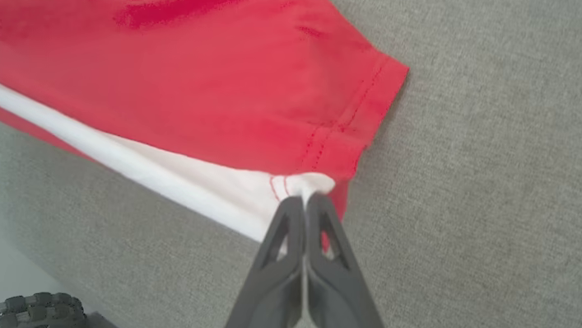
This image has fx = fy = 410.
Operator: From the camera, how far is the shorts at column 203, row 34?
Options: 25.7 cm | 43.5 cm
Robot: 25.7 cm
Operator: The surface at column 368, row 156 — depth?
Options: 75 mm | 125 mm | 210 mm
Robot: 210 mm
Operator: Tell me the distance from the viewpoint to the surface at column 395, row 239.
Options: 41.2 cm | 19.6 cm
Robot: 19.6 cm
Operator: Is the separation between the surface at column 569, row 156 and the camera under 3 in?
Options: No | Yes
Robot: No
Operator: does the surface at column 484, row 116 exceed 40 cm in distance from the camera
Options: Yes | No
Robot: No
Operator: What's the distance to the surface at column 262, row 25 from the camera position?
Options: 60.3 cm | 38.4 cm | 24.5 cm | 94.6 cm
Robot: 24.5 cm
